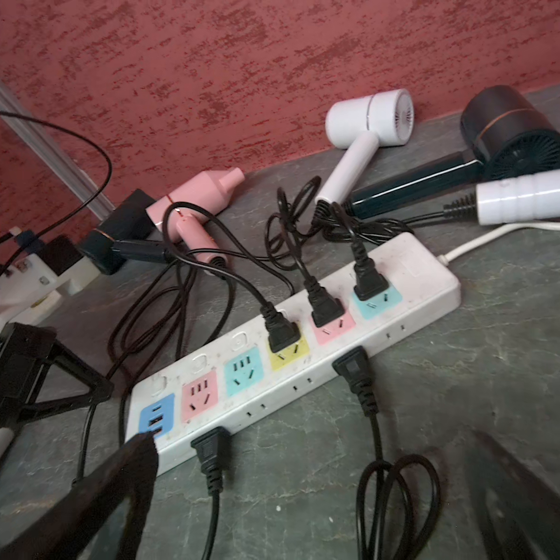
Prompt: If someone pokes the left side of the black plug @ 350,366 from the camera's perspective, does it slide closer or farther with respect to the power strip @ 229,383?
Response: Farther

Prompt: To put a marker next to the black plug @ 350,366 on the side farthest from the power strip @ 229,383, should it go on the right or left of the black plug @ 350,366 in the photo?
Response: Right

